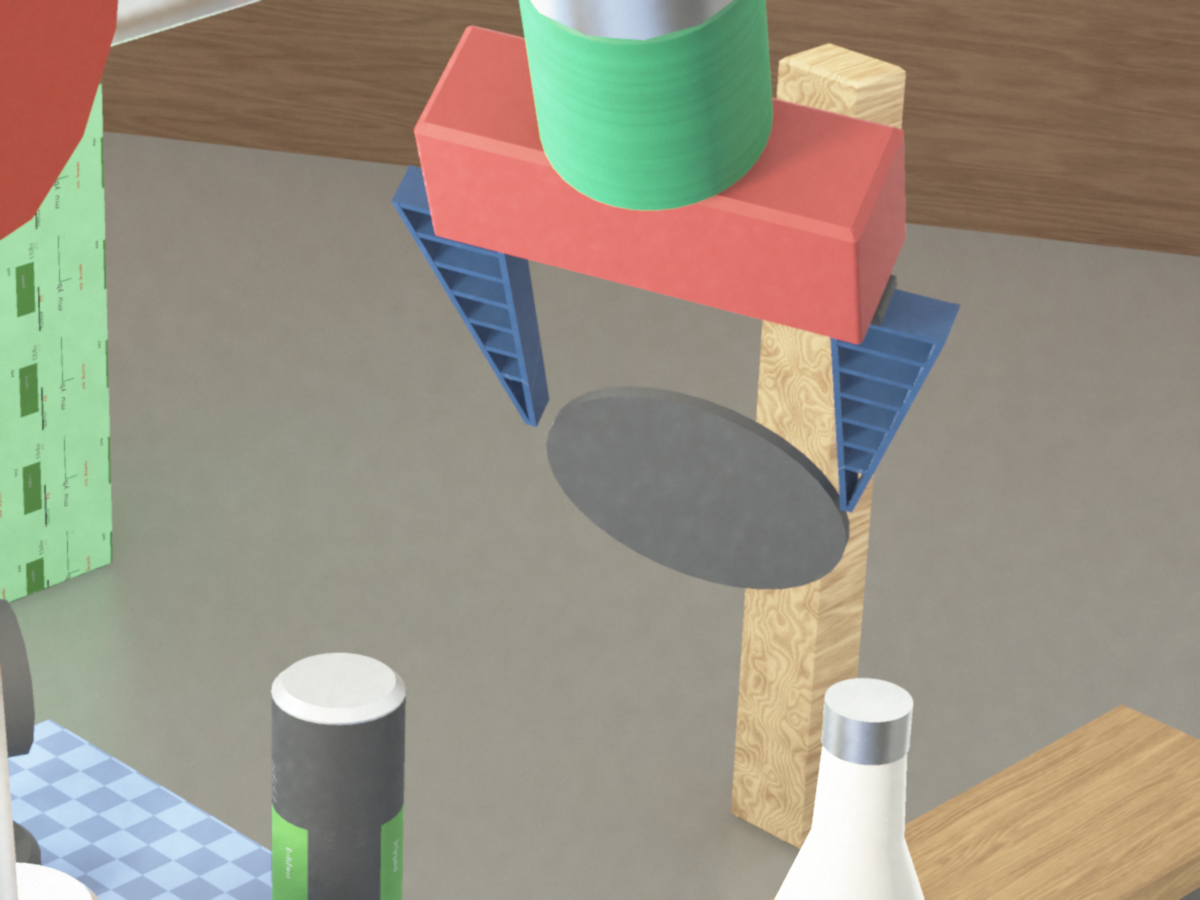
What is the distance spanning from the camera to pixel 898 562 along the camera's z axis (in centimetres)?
370.9

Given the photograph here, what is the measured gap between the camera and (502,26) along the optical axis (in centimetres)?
459.8

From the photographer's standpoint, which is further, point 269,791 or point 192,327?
point 192,327

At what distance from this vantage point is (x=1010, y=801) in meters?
2.766

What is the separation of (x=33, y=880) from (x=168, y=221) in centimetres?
325.4

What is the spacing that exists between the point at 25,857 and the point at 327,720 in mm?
165

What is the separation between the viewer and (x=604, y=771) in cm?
329.5

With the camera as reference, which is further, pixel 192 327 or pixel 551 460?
pixel 192 327

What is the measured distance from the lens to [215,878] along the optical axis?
150.2cm

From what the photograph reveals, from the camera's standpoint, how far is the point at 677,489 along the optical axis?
113.1 cm

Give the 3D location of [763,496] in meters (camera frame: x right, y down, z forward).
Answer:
(0.052, 0.015, 1.115)

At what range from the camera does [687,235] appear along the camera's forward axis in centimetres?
97.9

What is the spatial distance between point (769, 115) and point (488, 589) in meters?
2.669

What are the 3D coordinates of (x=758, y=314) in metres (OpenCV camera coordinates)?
(0.045, -0.039, 0.998)

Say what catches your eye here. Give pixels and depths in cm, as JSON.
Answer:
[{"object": "coaster", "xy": [698, 488], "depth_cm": 112.5}]

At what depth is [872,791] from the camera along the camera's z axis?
1.192m

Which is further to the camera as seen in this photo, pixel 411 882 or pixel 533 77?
pixel 411 882

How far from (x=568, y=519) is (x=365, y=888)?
7.776 ft
